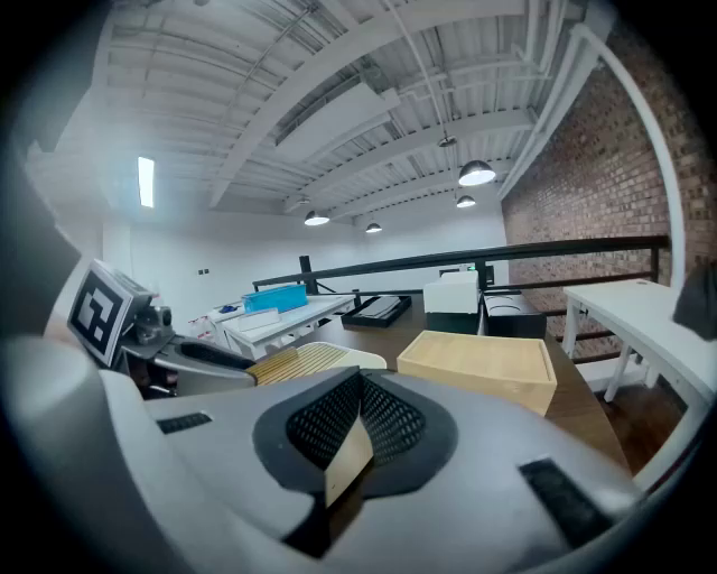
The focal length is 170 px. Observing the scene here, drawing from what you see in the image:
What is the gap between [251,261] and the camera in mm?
3731

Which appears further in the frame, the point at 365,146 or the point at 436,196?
the point at 436,196

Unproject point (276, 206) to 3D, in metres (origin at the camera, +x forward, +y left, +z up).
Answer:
(4.160, 2.317, 2.168)

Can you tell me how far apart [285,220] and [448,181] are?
4.590 m

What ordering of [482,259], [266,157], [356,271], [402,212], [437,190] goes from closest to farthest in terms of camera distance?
[482,259] < [356,271] < [266,157] < [437,190] < [402,212]

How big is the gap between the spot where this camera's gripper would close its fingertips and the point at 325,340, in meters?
0.504

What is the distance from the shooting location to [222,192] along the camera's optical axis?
7.922 ft

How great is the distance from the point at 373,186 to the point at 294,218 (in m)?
2.488

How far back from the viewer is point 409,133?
225.4 centimetres

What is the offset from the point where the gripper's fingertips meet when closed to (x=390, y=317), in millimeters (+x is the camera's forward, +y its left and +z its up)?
(519, -123, -71)

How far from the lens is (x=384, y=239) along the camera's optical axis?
245.04 inches

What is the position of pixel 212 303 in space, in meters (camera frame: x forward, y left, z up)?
(3.027, 3.260, -0.404)

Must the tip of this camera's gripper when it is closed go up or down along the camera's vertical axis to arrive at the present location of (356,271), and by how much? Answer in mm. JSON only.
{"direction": "up", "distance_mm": 157}

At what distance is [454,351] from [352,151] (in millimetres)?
3562

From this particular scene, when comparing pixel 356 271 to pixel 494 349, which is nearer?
pixel 494 349

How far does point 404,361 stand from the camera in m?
0.262

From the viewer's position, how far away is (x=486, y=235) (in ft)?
15.129

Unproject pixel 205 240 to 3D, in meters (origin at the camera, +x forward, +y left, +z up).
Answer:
(2.872, 3.374, 0.976)

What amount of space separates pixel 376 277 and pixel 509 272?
469.3cm

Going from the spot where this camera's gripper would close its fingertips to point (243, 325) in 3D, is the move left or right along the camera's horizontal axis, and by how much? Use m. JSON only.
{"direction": "left", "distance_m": 0.586}

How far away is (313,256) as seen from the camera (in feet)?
17.035

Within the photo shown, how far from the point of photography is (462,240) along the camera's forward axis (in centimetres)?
500.9

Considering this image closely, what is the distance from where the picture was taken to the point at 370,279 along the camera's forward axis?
6.079 meters

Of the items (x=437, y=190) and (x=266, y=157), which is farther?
(x=437, y=190)

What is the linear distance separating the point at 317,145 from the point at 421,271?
494.7cm

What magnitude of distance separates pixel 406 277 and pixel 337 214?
3267 millimetres

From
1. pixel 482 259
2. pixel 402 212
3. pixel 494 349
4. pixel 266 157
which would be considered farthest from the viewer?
pixel 402 212
